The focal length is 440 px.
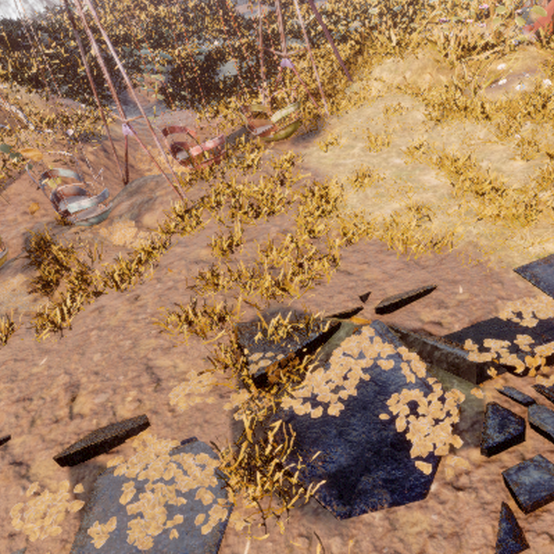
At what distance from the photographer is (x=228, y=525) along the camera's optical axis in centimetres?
477

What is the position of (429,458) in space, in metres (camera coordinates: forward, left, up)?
(4.83, -1.77, -2.10)

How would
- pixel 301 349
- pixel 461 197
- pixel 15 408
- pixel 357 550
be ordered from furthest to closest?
pixel 461 197 > pixel 15 408 > pixel 301 349 > pixel 357 550

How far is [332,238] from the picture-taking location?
9.13 metres

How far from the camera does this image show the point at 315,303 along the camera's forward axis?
7576mm

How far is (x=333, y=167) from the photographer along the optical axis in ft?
39.0

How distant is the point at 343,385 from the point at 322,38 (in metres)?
21.1

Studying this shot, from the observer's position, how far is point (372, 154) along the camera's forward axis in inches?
475

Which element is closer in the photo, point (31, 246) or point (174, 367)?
point (174, 367)

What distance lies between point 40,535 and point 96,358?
9.40 ft

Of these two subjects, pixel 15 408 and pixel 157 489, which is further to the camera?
pixel 15 408

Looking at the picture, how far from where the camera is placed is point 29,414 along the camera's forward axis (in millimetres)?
6816

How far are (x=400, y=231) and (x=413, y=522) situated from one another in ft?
18.9

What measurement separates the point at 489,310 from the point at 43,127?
47.4 feet

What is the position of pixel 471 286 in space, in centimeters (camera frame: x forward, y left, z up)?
(713, -325, -17)

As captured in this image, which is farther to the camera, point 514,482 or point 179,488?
point 179,488

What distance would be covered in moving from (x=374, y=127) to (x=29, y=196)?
10.4 metres

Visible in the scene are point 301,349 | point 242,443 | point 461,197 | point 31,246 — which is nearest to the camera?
point 242,443

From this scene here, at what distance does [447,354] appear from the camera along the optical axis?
19.1 feet

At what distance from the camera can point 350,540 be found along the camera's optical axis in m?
4.12

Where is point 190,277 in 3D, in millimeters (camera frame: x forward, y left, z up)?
(8959, 1653, -33)

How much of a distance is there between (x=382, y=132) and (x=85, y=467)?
10.5m

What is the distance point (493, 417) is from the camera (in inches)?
200
